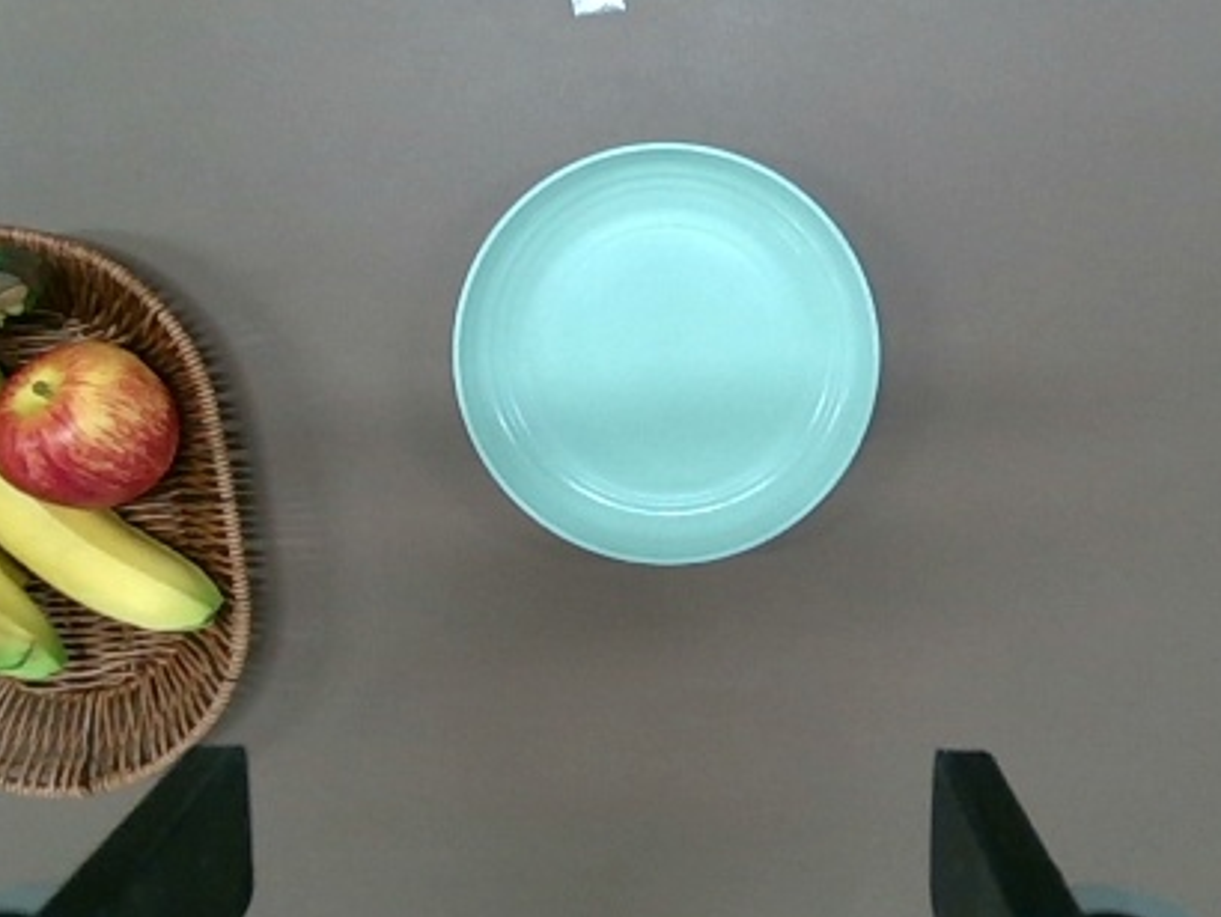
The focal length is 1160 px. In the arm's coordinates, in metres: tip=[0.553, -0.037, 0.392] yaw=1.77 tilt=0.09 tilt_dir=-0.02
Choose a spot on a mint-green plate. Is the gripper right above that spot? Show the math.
Mint-green plate: pixel (668, 311)
Spot straight below the gripper: (662, 323)
Error right in the image ≈ 0.003 m
Error up in the image ≈ 0.005 m
Image right, in the arm's axes = (cos(yaw), sin(yaw)) = (cos(1.77), sin(1.77)) = (-0.198, 0.980)
Image up, in the arm's axes = (-sin(yaw), cos(yaw)) = (-0.980, -0.198)
Move = error right × image right + error up × image up = 0.003 × (-0.198, 0.980) + 0.005 × (-0.980, -0.198) = (-0.005, 0.002) m
New position = tip + move = (0.553, -0.037) + (-0.005, 0.002) = (0.548, -0.035) m
Length of the move = √((-0.005)² + 0.002²) = 0.005 m
Lined up (within 0.02 m)? 0.005 < 0.02, so yes
